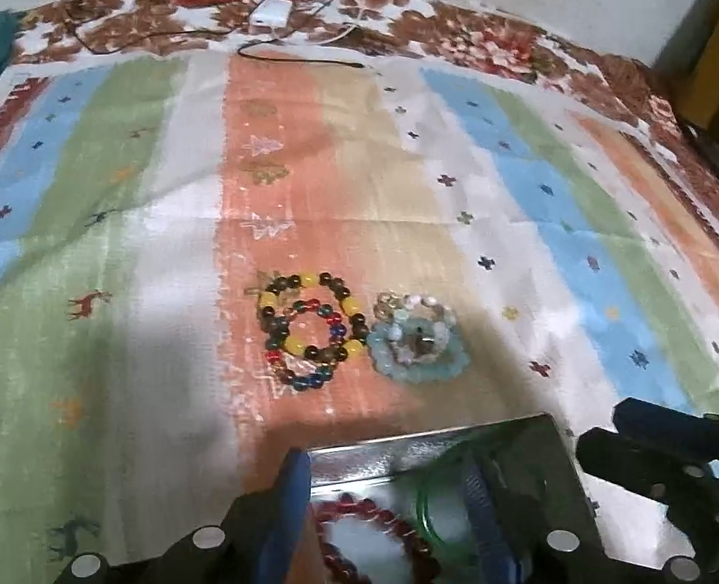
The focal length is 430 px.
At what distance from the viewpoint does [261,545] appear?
7.2cm

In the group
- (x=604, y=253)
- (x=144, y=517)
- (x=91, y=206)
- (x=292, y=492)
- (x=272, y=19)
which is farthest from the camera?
(x=272, y=19)

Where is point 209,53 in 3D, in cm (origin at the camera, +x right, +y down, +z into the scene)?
(-23.1, -37.4, 55.8)

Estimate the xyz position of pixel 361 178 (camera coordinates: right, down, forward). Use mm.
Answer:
(2, -114, 418)

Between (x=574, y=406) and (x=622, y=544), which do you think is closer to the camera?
(x=622, y=544)

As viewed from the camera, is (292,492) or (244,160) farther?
(244,160)

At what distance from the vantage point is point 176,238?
319 mm

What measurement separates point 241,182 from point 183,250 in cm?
9.0

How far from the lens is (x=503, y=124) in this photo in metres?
0.603

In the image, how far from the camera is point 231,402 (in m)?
0.245

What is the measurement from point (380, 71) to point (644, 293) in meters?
0.504

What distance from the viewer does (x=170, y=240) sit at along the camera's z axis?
31.7 cm

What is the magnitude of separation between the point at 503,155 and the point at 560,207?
108mm

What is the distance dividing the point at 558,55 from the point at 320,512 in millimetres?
1127

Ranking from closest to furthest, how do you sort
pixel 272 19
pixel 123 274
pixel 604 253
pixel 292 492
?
pixel 292 492, pixel 123 274, pixel 604 253, pixel 272 19

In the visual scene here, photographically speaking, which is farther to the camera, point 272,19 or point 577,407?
point 272,19

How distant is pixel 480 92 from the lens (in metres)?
0.667

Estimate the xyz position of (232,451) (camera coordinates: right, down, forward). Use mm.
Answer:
(-74, 89, 225)

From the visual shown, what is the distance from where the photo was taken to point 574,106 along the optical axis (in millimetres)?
797

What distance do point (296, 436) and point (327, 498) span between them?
1.65 inches

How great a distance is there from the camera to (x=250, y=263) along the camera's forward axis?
0.320m

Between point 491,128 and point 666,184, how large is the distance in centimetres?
46.4

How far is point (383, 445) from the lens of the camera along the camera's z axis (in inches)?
7.44
